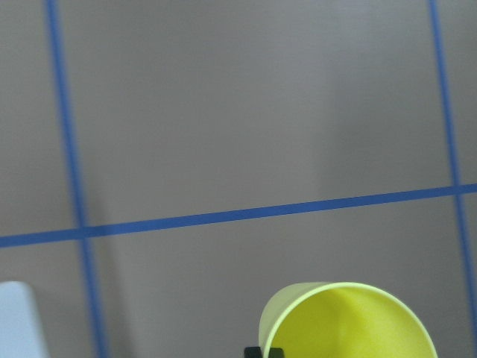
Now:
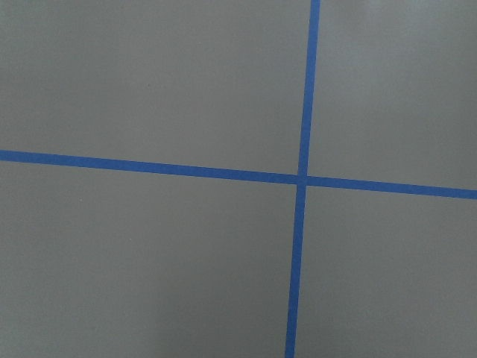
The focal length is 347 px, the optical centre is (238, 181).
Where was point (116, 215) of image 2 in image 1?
[311, 252]
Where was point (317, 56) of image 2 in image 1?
[449, 70]
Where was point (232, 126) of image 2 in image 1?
[392, 149]
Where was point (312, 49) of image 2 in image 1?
[444, 65]
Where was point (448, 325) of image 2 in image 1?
out of view
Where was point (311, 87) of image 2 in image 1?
[450, 100]
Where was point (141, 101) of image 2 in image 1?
[311, 142]
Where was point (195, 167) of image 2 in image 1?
[368, 193]
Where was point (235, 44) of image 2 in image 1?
[380, 73]
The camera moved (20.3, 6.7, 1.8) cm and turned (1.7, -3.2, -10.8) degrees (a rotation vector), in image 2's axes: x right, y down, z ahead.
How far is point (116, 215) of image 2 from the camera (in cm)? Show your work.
Same point in image 1: (311, 252)
Lens distortion: small
With the camera's turn undone = (311, 252) rotated by (-1.7, 3.2, 10.8) degrees = (316, 278)
Parallax in x = 316 − 116 = 200 px
Pixels from centre = 316 − 238 = 78 px
Depth = (focal length × move right − pixels from centre × move ahead) ÷ parallax = (347 × 20.3 − 78 × 1.8) ÷ 200 = (7044.1 − 140.4) ÷ 200 = 6903.7 ÷ 200 = 34.5 cm
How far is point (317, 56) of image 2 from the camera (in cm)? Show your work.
Same point in image 1: (449, 70)
Lens distortion: small
With the camera's turn undone = (449, 70) rotated by (-1.7, 3.2, 10.8) degrees = (492, 122)
Parallax in x = 492 − 317 = 175 px
Pixels from centre = 492 − 238 = 254 px
Depth = (focal length × move right − pixels from centre × move ahead) ÷ parallax = (347 × 20.3 − 254 × 1.8) ÷ 175 = (7044.1 − 457.2) ÷ 175 = 6586.9 ÷ 175 = 37.6 cm
